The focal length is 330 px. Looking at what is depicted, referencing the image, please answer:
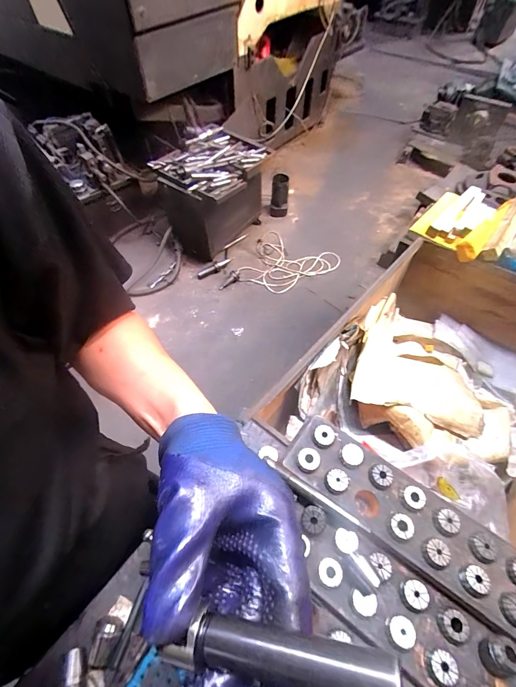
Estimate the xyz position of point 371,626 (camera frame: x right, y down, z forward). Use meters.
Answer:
(0.129, 0.321, 0.372)

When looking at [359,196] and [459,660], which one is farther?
[359,196]

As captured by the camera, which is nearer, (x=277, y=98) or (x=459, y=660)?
(x=459, y=660)

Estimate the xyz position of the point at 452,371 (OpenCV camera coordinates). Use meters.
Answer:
(0.552, 0.080, 0.932)

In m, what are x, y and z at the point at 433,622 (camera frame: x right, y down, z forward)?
(0.200, 0.317, 0.373)

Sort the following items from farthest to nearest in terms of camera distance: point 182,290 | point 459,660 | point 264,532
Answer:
point 182,290 → point 459,660 → point 264,532

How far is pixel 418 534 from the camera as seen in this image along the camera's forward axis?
40.8 centimetres

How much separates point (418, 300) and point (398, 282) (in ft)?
0.307

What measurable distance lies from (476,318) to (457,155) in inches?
63.37

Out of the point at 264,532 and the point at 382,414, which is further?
the point at 382,414

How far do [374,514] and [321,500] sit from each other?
0.077 meters

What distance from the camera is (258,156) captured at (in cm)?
160.0

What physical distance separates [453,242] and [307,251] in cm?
90.9

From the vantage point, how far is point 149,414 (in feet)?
0.920

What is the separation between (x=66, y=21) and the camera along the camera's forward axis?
1484 mm

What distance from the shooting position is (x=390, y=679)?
0.432 feet

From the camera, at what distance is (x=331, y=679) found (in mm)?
138

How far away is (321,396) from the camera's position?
0.857 m

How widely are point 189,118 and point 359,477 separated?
2091mm

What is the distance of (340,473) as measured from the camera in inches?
17.40

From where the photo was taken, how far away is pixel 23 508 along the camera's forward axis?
11.41 inches

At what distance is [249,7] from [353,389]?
8.086ft

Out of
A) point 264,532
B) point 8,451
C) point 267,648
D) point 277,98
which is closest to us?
point 267,648
